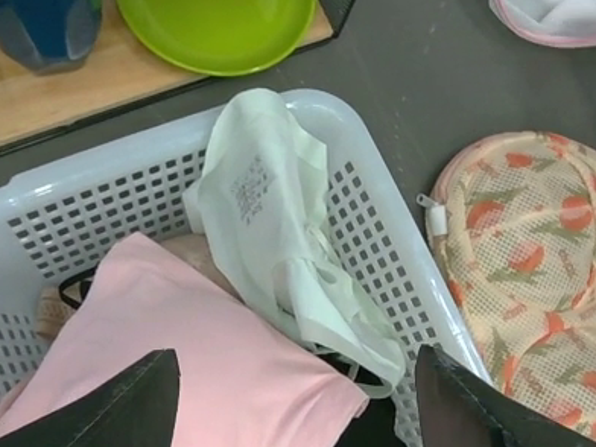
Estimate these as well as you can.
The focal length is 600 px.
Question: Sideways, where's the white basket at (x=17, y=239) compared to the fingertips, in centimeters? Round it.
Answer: Left 16 centimeters

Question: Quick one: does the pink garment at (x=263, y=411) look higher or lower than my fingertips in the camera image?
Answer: Lower

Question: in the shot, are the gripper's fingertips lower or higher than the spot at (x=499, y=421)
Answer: Higher

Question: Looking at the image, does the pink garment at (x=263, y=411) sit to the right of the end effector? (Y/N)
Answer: N

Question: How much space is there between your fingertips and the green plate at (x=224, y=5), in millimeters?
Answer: 387 millimeters

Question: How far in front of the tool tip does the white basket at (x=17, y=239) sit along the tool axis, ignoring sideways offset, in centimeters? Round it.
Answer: 16 centimeters

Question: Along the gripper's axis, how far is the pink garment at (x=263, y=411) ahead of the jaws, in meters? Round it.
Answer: 0.06 meters

